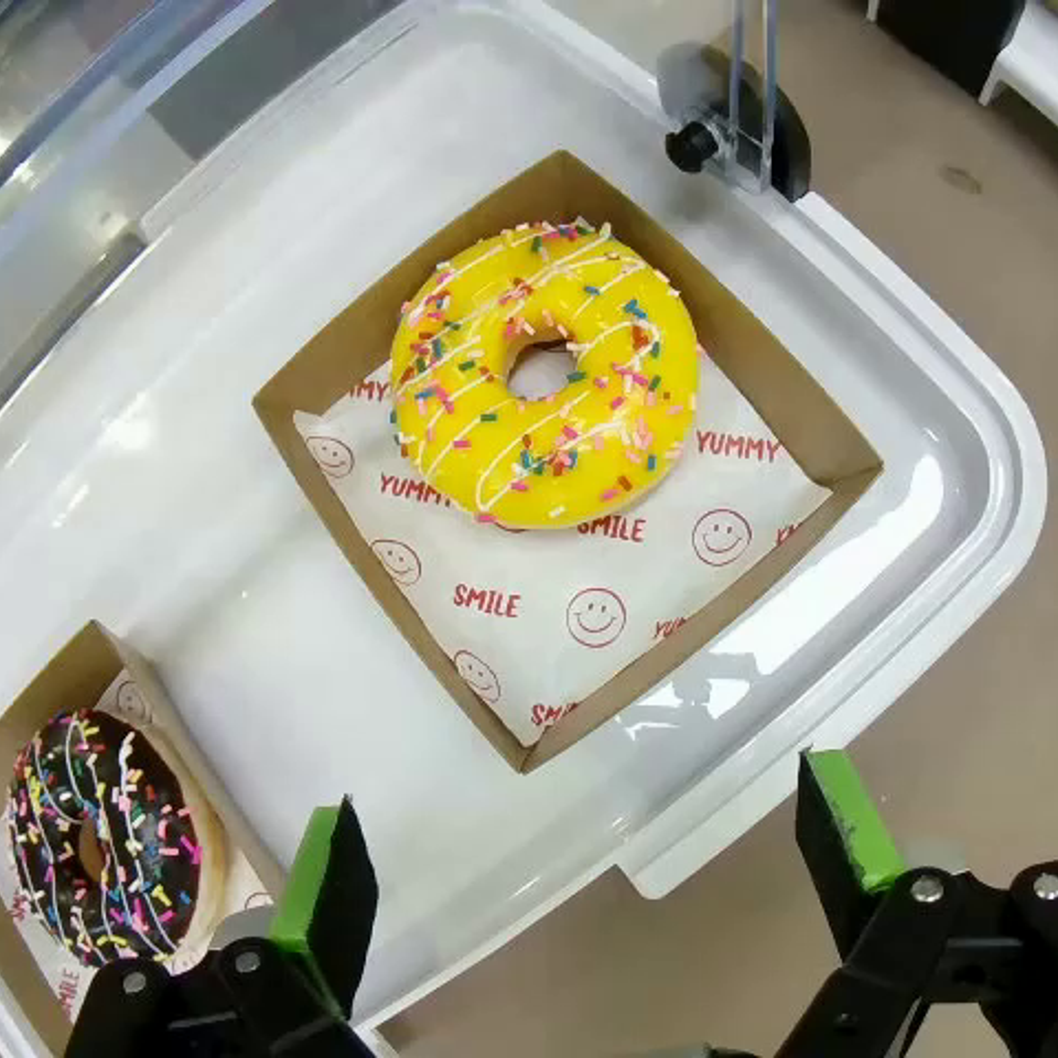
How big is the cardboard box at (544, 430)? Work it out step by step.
True span ≈ 14.9 cm
Edges: (402, 260), (715, 636)
Apparent span = √((715 - 402)² + (636 - 260)²) = 489 px
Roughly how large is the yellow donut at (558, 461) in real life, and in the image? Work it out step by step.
True span ≈ 8.7 cm
Edges: (393, 383), (697, 367)
Apparent span = √((697 - 393)² + (383 - 367)²) = 304 px
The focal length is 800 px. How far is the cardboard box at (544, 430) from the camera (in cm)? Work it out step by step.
Depth = focal length × true span / apparent span = 800 × 14.9 / 489 = 24.4 cm
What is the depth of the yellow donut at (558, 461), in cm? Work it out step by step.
Depth = focal length × true span / apparent span = 800 × 8.7 / 304 = 22.9 cm
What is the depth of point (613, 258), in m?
0.222
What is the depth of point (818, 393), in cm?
21.1
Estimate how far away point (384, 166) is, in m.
0.279
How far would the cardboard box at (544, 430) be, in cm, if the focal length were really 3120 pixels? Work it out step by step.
Depth = focal length × true span / apparent span = 3120 × 14.9 / 489 = 95.1 cm
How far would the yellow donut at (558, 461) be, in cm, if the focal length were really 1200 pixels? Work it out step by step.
Depth = focal length × true span / apparent span = 1200 × 8.7 / 304 = 34.3 cm
